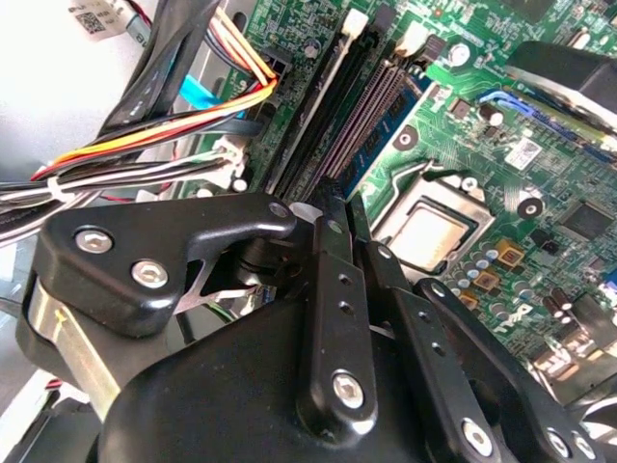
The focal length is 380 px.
Input: Find which of pixel column 406, row 219 and pixel column 411, row 439 lies farther from the camera.
Output: pixel column 406, row 219
Input: Need depth of pixel column 521, row 154 from the camera.
Output: 17.3 cm
Input: Say which is more distant from the camera: pixel column 281, row 340 or pixel column 442, row 101.
Output: pixel column 442, row 101
Input: Compute the norm of the vector from pixel column 411, row 439 to pixel column 18, row 435.
Output: 18.7 cm
Input: If you measured straight from pixel column 442, row 101 to pixel column 281, row 340 with a ruler, what would you get?
Output: 12.9 cm
Input: What's the z-distance of pixel column 18, row 435 from the camera?
Output: 16.9 cm
